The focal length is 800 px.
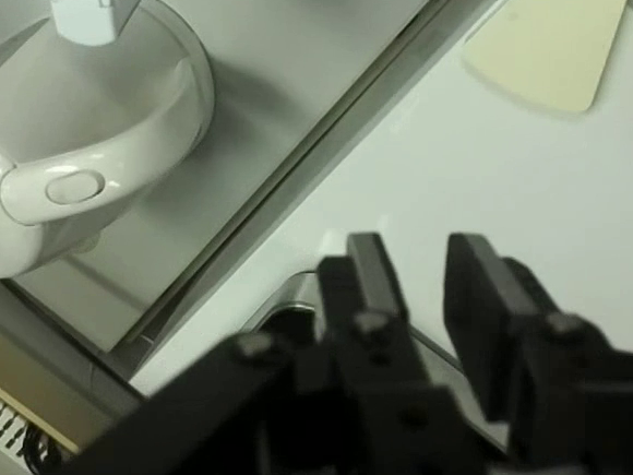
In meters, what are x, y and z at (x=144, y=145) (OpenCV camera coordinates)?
(-0.106, -0.057, 0.485)

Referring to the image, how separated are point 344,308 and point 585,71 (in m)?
0.336

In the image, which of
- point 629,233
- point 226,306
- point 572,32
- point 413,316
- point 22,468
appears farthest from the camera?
point 22,468

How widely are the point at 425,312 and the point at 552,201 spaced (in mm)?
112

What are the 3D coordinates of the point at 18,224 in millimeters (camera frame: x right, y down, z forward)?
(-184, -8, 485)

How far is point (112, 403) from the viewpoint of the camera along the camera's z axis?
0.794 metres

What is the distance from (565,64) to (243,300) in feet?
0.928

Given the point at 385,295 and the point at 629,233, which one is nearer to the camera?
the point at 385,295

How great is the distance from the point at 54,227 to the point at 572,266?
32.3cm

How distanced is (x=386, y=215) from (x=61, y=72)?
0.774 ft

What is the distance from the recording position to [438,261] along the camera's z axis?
0.522m

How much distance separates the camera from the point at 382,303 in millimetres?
142

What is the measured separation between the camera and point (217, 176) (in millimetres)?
719

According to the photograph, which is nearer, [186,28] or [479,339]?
[479,339]

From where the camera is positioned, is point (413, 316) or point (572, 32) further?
point (413, 316)

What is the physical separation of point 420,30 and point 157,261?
13.60 inches

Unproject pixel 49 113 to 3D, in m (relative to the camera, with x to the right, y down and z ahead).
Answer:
(-0.168, -0.078, 0.492)

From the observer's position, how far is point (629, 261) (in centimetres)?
49.0

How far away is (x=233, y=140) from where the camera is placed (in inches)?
27.34

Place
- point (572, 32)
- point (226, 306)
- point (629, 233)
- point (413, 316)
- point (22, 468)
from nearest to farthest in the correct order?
point (572, 32) → point (629, 233) → point (413, 316) → point (226, 306) → point (22, 468)

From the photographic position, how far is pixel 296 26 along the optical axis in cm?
62.7

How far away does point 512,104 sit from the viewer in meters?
0.465

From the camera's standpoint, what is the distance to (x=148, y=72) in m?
0.569
